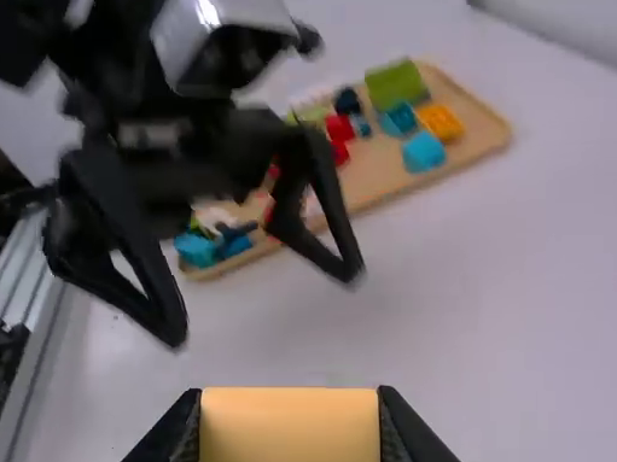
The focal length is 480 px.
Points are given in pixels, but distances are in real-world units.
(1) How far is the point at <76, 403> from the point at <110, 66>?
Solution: 33.7 cm
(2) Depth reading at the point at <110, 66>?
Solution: 23.3 cm
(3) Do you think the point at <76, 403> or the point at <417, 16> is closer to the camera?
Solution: the point at <76, 403>
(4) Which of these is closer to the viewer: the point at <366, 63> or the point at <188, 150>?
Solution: the point at <188, 150>
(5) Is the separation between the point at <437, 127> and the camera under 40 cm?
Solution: no
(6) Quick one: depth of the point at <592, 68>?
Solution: 52.9 cm
